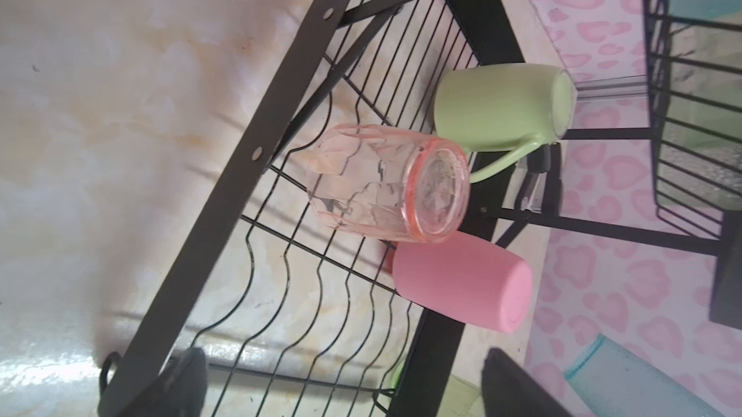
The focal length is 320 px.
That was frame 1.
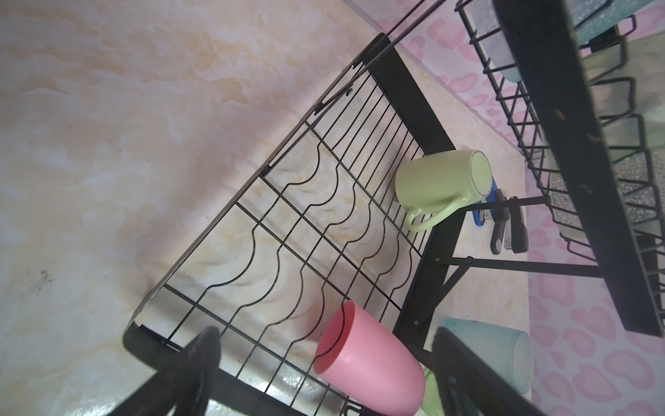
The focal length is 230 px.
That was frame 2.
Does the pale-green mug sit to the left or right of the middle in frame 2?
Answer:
right
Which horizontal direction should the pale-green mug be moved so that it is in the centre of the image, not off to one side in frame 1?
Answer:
left
